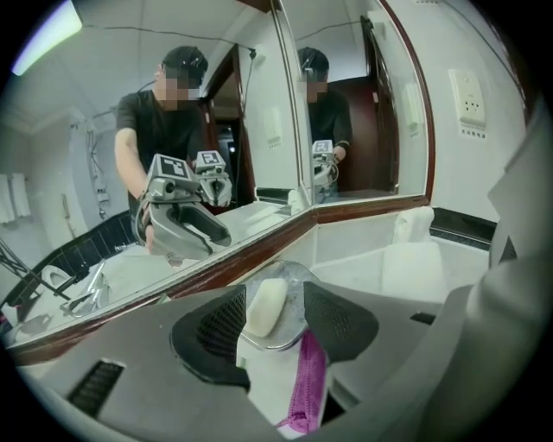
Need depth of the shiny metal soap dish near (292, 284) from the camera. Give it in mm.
144 millimetres.
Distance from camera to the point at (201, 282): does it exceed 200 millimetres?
No.
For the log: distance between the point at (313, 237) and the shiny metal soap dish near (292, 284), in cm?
11.8 centimetres.
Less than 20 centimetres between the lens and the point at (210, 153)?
No.
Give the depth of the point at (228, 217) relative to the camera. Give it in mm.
617 millimetres.
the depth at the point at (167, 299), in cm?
7.1 centimetres.
